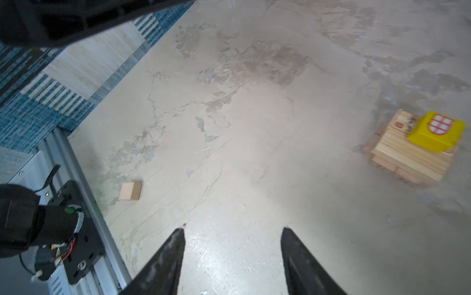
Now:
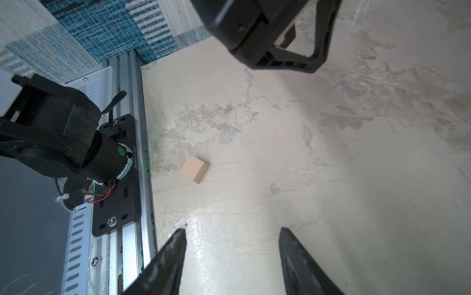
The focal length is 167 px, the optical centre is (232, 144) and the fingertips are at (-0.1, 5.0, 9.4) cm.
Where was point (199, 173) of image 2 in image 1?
[133, 192]
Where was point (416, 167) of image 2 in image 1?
[266, 109]
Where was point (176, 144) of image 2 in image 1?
[114, 182]
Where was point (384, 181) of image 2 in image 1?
[251, 128]
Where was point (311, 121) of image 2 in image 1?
[200, 113]
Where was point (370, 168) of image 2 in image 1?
[242, 124]
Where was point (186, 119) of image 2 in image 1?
[116, 159]
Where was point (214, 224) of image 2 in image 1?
[157, 220]
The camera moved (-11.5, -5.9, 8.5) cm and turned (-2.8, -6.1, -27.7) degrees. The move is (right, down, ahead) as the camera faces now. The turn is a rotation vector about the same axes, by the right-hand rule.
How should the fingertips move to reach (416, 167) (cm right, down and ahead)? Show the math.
In image 1: (266, 109)
Lens distortion: small
Without the rotation = (266, 109) rotated by (2.8, 6.1, 27.7) degrees = (300, 124)
Disparity in x = 300 - 416 = -116 px
Pixels from centre = 300 - 232 = 68 px
Depth = (focal length * move right - pixels from centre * move ahead) / disparity = (167 * (-11.5) - 68 * 8.5) / (-116) = (-1920.5 - 578) / (-116) = -2498.5 / (-116) = 21.5 cm
Right of the camera ~ 23.9 cm
Down from the camera ~ 2.8 cm
From the fingertips = (right, down, depth) - fingertips = (23.9, 2.8, 21.5) - (-0.1, 5.0, 9.4) = (24.0, -2.2, 12.1) cm
Between the fingers? no
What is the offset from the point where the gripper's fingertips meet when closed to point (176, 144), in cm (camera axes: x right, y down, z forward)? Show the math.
In image 1: (114, 182)
Lens distortion: small
Without the rotation = (114, 182) rotated by (2.8, 6.1, 27.7) degrees = (137, 121)
Disparity in x = 137 - 176 = -39 px
Pixels from centre = 137 - 232 = -95 px
Depth = (focal length * move right - pixels from centre * move ahead) / disparity = (167 * (-11.5) - (-95) * 8.5) / (-39) = (-1920.5 - (-807.5)) / (-39) = -1113 / (-39) = 28.5 cm
Right of the camera = (x - centre x) * depth / focal length = (176 - 232) * 28.5 / 167 = -9.6 cm
Down from the camera = (y - centre y) * depth / focal length = (144 - 144) * 28.5 / 167 = 0.0 cm
From the fingertips = (right, down, depth) - fingertips = (-9.6, 0.0, 28.5) - (-0.1, 5.0, 9.4) = (-9.5, -5.0, 19.1) cm
Between the fingers? no
